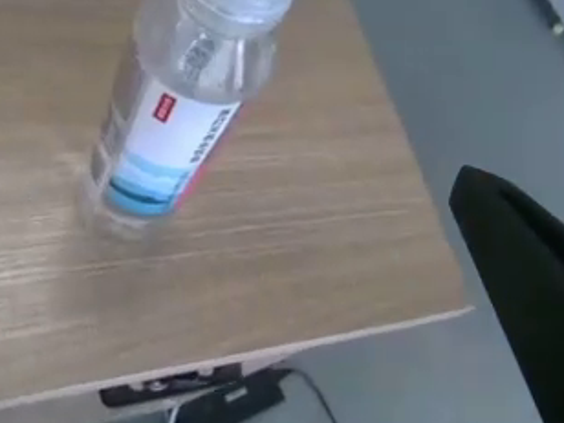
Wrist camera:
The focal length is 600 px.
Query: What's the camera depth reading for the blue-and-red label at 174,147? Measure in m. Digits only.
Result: 0.25
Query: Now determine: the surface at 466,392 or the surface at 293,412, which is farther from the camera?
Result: surface at 466,392
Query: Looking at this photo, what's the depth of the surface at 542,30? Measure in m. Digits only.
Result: 2.01
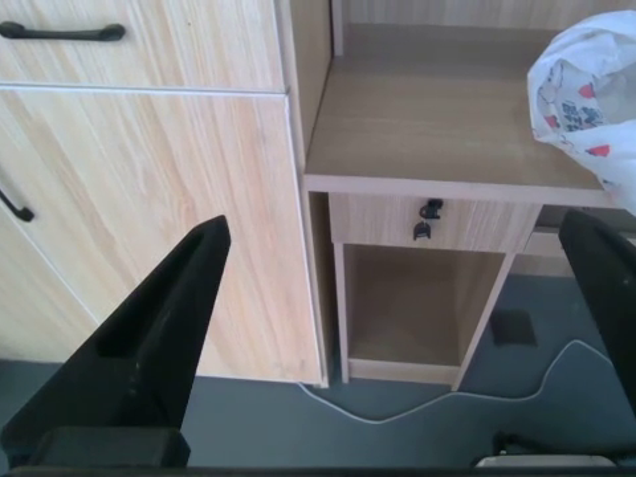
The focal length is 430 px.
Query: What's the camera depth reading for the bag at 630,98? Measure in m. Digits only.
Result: 0.65
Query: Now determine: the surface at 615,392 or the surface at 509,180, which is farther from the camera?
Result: surface at 615,392
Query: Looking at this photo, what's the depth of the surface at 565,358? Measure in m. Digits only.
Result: 1.08
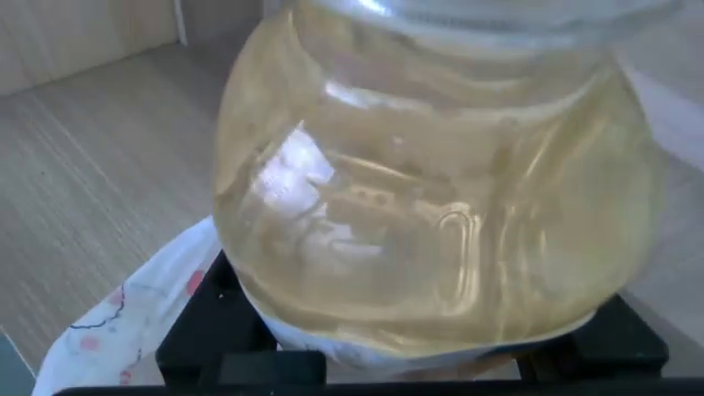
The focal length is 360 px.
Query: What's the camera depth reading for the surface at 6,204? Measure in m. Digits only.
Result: 0.34
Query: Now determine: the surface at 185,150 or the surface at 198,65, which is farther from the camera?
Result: surface at 198,65
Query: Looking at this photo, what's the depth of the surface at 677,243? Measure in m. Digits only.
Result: 0.37
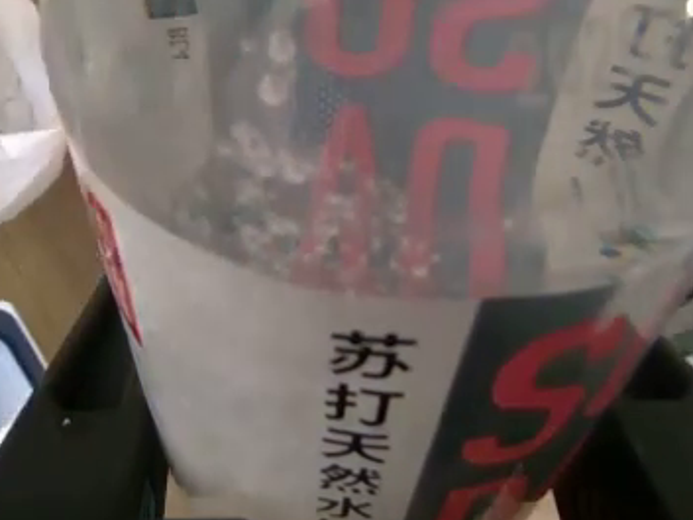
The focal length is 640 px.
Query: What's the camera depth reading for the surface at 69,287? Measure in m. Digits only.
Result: 0.46
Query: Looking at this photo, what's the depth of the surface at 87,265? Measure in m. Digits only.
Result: 0.48
